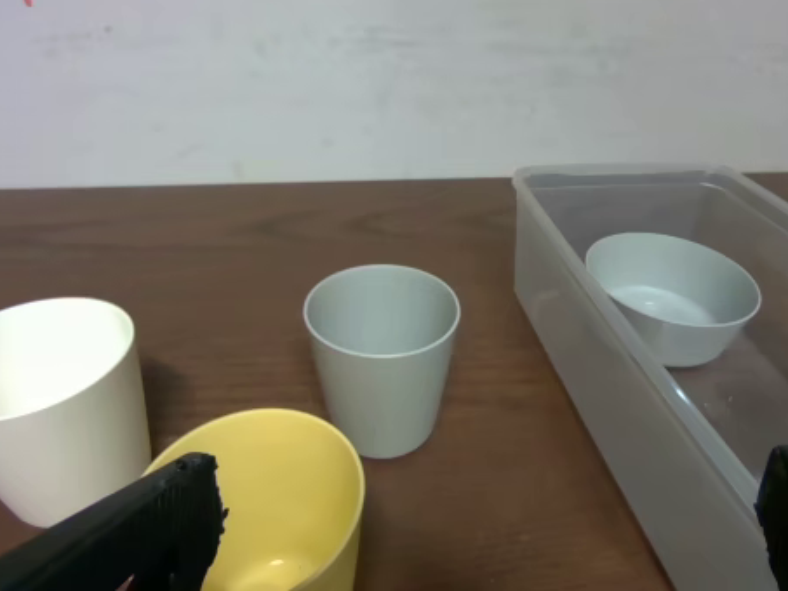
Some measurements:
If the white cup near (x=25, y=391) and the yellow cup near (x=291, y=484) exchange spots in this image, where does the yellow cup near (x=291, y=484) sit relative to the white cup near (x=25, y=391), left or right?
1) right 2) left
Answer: 2
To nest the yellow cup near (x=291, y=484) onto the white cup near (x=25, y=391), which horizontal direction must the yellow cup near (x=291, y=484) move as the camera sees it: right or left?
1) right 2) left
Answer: 2
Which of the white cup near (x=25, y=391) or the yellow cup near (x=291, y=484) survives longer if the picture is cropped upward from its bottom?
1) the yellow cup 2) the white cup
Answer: 2
